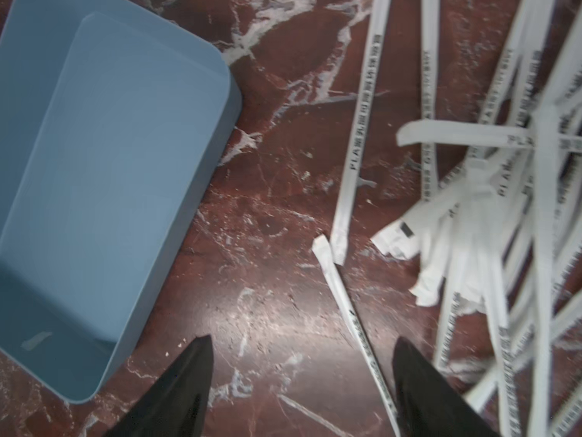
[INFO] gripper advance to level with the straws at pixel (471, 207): 9 centimeters.
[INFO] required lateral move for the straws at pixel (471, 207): Right.
